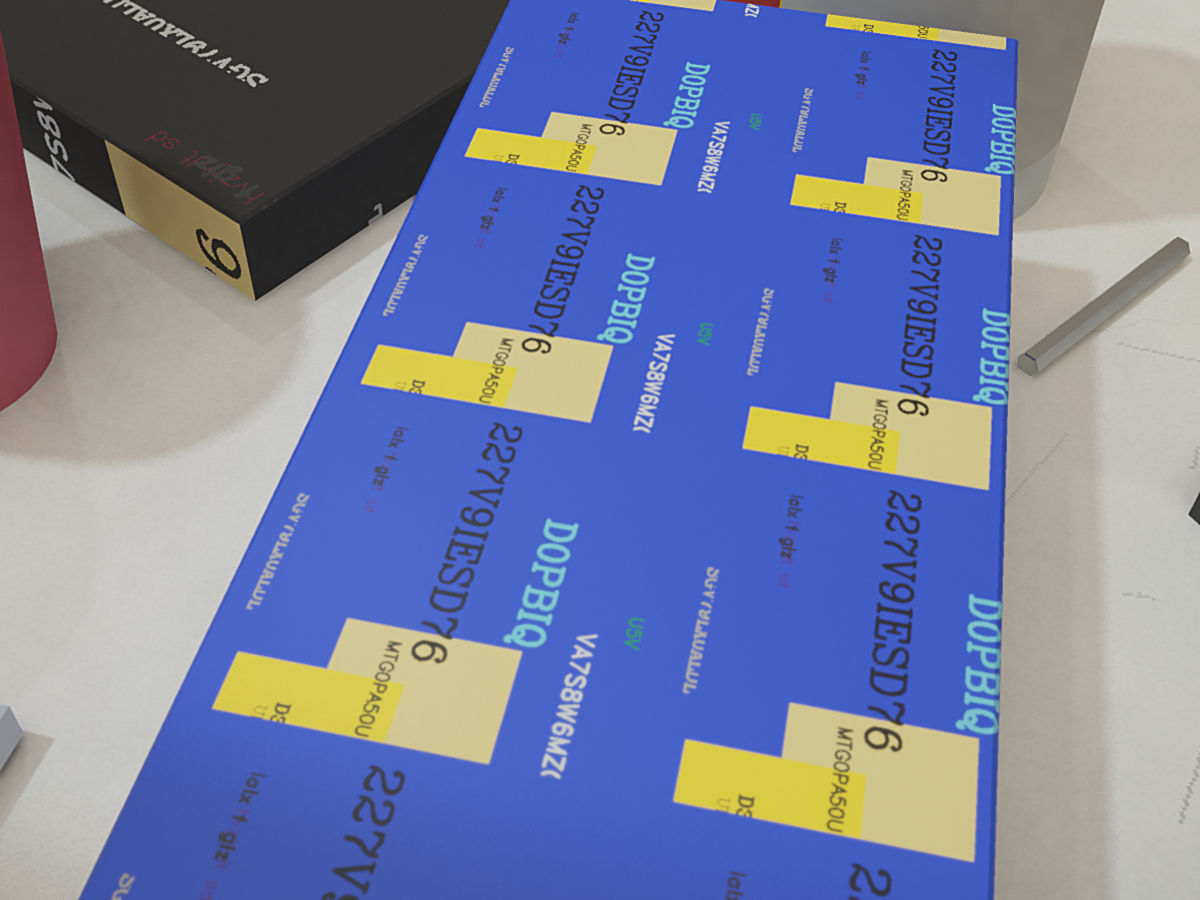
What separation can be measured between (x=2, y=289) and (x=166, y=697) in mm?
82

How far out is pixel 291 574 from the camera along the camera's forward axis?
17.7 cm

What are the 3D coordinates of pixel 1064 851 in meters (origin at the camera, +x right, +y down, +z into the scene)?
(0.071, 0.061, 0.219)

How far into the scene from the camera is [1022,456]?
0.897 ft

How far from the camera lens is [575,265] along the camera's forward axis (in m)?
0.217

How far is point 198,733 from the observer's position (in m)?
0.162

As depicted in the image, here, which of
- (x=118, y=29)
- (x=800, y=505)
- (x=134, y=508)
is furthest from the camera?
(x=118, y=29)

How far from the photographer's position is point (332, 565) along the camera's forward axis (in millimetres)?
178

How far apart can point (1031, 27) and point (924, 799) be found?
17.7 cm

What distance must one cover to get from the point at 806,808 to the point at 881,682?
1.9 centimetres

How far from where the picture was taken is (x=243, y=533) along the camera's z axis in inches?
10.11

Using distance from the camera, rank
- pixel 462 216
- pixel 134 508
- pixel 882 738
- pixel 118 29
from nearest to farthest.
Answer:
pixel 882 738
pixel 462 216
pixel 134 508
pixel 118 29

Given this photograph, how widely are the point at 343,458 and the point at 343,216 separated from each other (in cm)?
12.8

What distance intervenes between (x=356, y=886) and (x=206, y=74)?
0.713 feet

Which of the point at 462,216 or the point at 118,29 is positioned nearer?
the point at 462,216

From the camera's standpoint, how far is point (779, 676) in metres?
0.169

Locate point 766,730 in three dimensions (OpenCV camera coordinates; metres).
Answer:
(0.019, 0.032, 0.164)

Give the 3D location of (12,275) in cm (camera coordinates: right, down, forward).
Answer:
(-10.7, -3.2, 26.0)

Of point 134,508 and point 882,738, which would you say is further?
point 134,508

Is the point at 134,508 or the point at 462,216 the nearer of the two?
the point at 462,216

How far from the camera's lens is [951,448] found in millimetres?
194

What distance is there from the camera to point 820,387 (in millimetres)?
201

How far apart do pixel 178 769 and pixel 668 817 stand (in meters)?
0.054
